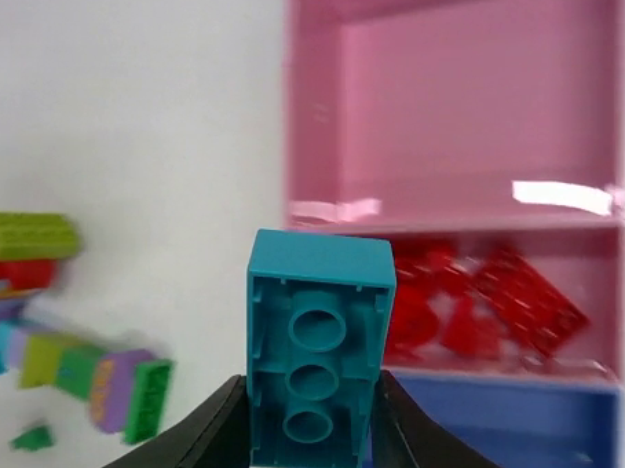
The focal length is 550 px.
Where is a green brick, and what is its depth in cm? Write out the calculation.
Position in the image: (79, 361)
Edges: (69, 394), (86, 345)
Span in pixels = √((86 − 69)² + (394 − 345)²) = 52 px
Actual span ≈ 4.0 cm
Distance from the camera = focal length × actual span / span in pixels = 550 × 4.0 / 52 = 42.3 cm
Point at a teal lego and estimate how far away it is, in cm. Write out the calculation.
Position in the image: (321, 289)
Edges: (248, 347), (382, 356)
Span in pixels = √((382 − 248)² + (356 − 347)²) = 134 px
Actual span ≈ 3.1 cm
Distance from the camera = focal length × actual span / span in pixels = 550 × 3.1 / 134 = 12.7 cm
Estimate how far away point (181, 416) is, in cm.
42.1
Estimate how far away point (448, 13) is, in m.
0.33
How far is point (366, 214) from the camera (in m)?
0.35
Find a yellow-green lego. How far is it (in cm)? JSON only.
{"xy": [15, 237], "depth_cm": 40.0}
